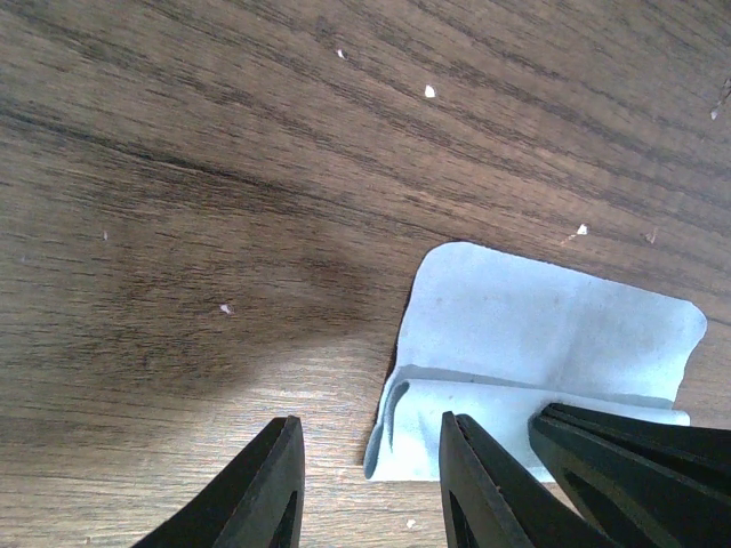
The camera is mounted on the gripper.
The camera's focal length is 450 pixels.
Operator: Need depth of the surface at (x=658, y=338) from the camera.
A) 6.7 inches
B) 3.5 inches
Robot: A
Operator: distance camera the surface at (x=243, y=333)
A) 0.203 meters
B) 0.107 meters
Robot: B
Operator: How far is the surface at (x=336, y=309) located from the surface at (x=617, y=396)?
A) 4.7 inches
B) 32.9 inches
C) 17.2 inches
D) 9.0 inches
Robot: A
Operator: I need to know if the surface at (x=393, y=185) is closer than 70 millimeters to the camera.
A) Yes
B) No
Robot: B
